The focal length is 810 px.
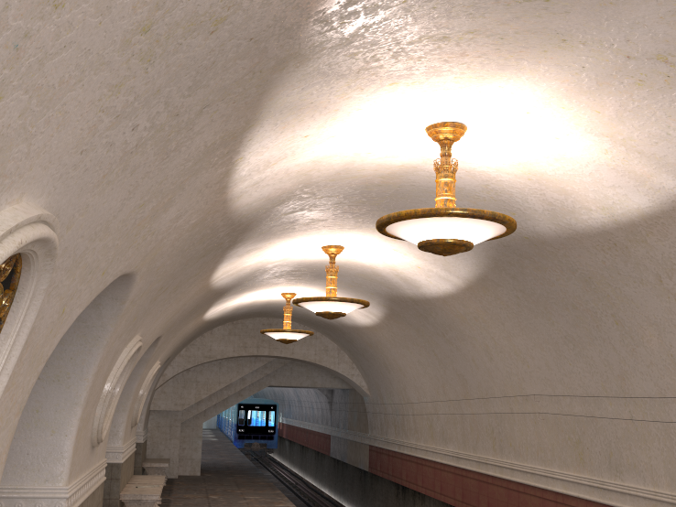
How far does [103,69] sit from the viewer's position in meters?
2.55

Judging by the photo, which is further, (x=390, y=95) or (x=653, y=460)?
(x=653, y=460)

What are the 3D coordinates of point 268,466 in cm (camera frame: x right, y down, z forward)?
(-320, 986, 3747)

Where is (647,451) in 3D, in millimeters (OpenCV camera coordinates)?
(3116, 1999, 8169)

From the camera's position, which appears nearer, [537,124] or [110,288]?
[537,124]

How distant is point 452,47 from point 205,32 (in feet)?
6.42

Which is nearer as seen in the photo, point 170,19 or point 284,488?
point 170,19

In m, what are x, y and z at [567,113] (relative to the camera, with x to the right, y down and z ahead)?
(1.54, -0.94, 5.48)

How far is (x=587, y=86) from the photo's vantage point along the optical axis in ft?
16.6

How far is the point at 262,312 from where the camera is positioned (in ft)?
61.3

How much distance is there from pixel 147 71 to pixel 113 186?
895 millimetres

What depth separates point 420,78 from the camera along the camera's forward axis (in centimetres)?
497

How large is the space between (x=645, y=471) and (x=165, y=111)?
6764 mm

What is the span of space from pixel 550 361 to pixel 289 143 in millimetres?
5522

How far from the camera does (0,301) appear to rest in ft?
9.82

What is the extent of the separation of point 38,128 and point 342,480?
23.2 metres

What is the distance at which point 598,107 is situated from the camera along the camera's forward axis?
17.3 feet

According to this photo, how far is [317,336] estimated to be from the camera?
65.9 ft

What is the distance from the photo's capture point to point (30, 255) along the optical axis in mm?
2930

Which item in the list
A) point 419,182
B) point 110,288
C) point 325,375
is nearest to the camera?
point 110,288

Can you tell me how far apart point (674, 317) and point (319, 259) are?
5.59 meters

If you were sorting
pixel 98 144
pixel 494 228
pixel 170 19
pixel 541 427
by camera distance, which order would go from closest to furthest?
pixel 170 19 → pixel 98 144 → pixel 494 228 → pixel 541 427

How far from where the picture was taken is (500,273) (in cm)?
927
